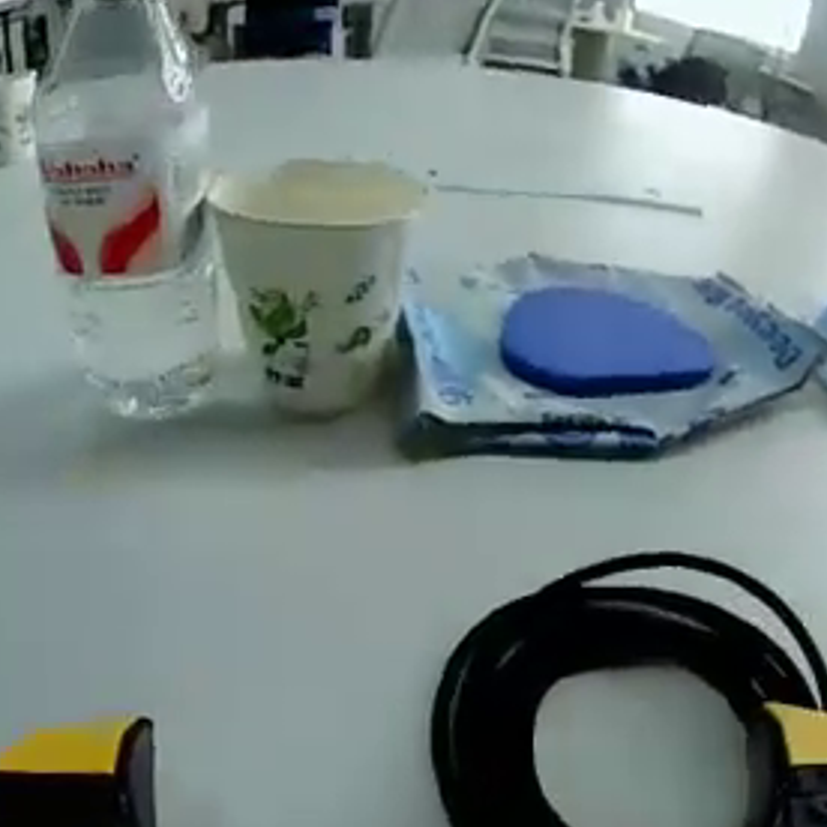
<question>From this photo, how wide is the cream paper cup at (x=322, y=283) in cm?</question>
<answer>5.7</answer>
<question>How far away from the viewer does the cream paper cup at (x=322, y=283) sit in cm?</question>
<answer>19.5</answer>
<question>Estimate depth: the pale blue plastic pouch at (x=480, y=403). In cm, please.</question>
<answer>23.7</answer>
